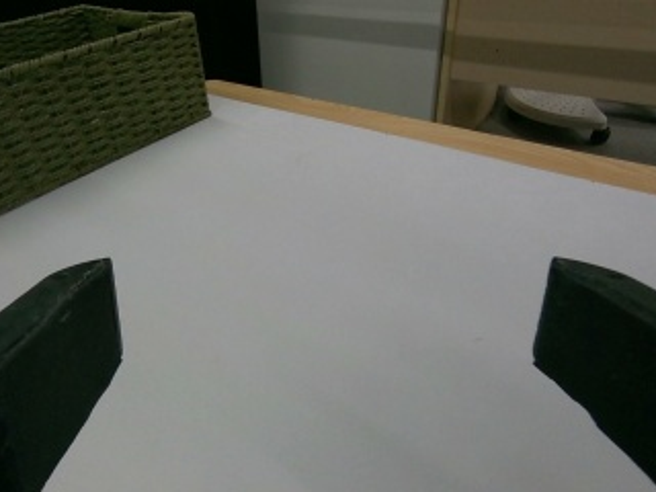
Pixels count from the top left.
Could you estimate how far the basket at pixel 37,113 is from the camera?
[A] 39.3 centimetres
[B] 21.2 centimetres
[C] 11.4 centimetres
A
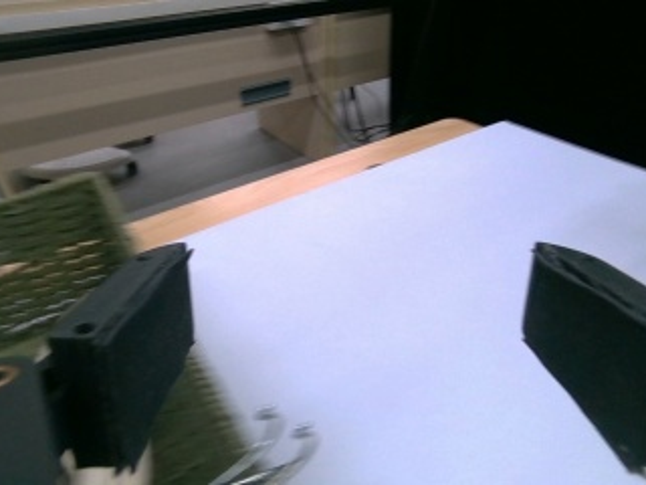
Could you estimate how far pixel 289,245 is from the camera?
[A] 21.8 centimetres
[B] 196.8 centimetres
[C] 94.6 centimetres
[D] 45.4 centimetres
D
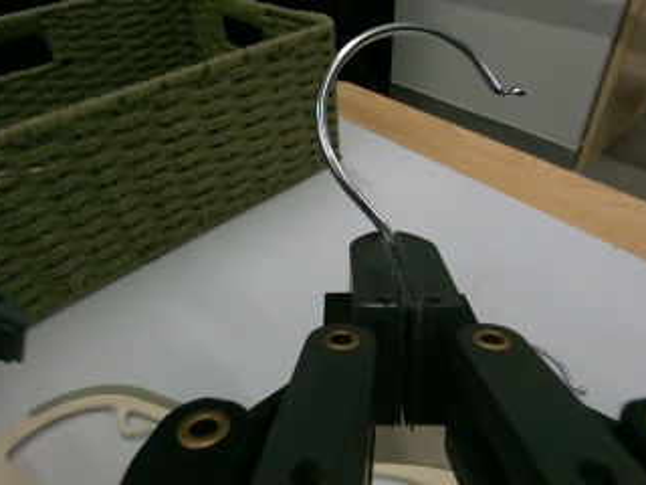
Could you estimate how far pixel 558,227 is from the camera?
[A] 52.4 centimetres
[B] 18.5 centimetres
[C] 31.1 centimetres
[D] 88.2 centimetres
C
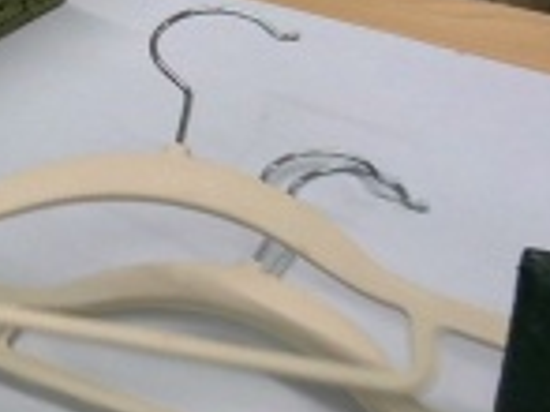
Could you estimate how far pixel 387,136 is from the camera?
[A] 17.2 centimetres
[B] 37.1 centimetres
B
